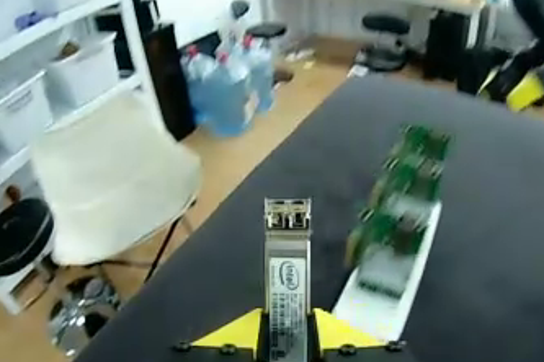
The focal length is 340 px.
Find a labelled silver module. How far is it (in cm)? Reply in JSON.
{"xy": [288, 216], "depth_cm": 11.0}
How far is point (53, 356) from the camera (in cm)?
100.5
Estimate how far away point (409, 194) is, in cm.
33.9
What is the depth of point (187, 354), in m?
0.08
